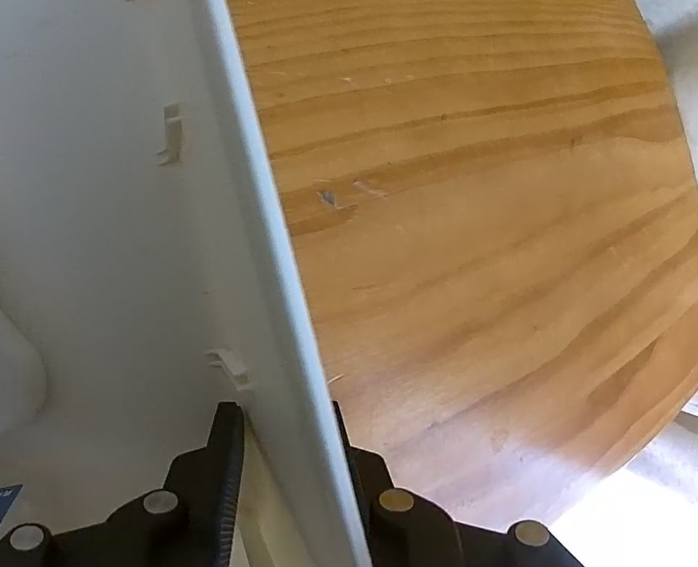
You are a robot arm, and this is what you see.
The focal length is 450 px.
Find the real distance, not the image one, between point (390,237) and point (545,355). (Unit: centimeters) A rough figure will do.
Roughly 10 cm.

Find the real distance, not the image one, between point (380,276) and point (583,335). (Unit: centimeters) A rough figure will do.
Roughly 12 cm.

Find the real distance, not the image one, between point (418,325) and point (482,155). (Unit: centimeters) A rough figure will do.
Roughly 7 cm.

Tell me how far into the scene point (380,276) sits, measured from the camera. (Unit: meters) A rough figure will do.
It's 0.16 m away.

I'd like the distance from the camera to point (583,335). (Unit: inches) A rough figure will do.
Around 8 in.

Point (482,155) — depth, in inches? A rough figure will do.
About 7 in.

